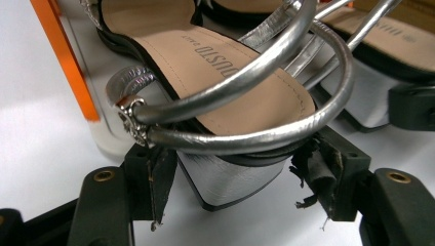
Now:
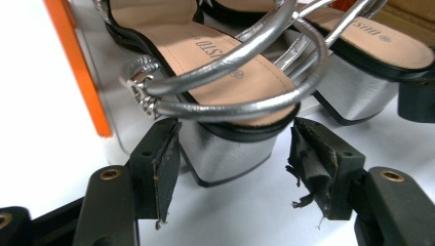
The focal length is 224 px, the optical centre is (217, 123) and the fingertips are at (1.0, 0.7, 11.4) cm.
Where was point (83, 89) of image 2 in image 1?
[70, 78]
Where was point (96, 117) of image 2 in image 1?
[84, 102]
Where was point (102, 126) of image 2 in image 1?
[89, 111]
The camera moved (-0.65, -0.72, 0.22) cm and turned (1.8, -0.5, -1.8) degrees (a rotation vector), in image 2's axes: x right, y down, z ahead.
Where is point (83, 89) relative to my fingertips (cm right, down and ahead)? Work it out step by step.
In image 1: (70, 78)
Lens distortion: small
Without the rotation = (70, 78) rotated by (-1.8, 0.5, 1.8) degrees = (75, 81)
Shift in x = 75 - 83 = -8 px, too small to triangulate
Depth ≈ 11.5 cm
Right of the camera = (x - centre x) × depth / focal length = (83 - 217) × 11.5 / 224 = -6.9 cm
Down from the camera = (y - centre y) × depth / focal length = (89 - 123) × 11.5 / 224 = -1.7 cm
From the fingertips = (right, down, depth) - fingertips = (-6.9, -1.7, 11.5) - (1.0, 0.7, 11.4) = (-7.9, -2.4, 0.1) cm
If I closed now, would that point be between the fingertips? no
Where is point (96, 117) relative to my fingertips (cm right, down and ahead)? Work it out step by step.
In image 1: (84, 102)
Lens distortion: small
Without the rotation = (84, 102) rotated by (-1.8, 0.5, 1.8) degrees = (88, 105)
Shift in y = 105 - 117 = -12 px
Pixels from centre = 105 - 123 = -18 px
Depth = (focal length × move down - pixels from centre × move ahead) / shift = (224 × (-0.72) - (-18) × 0.22) / (-12) = (-161.28 - (-3.96)) / (-12) = -157.32 / (-12) = 13.1 cm
Right of the camera = (x - centre x) × depth / focal length = (96 - 217) × 13.1 / 224 = -7.1 cm
Down from the camera = (y - centre y) × depth / focal length = (117 - 123) × 13.1 / 224 = -0.4 cm
From the fingertips = (right, down, depth) - fingertips = (-7.1, -0.4, 13.1) - (1.0, 0.7, 11.4) = (-8.1, -1.1, 1.7) cm
If I closed now, would that point be between the fingertips? no
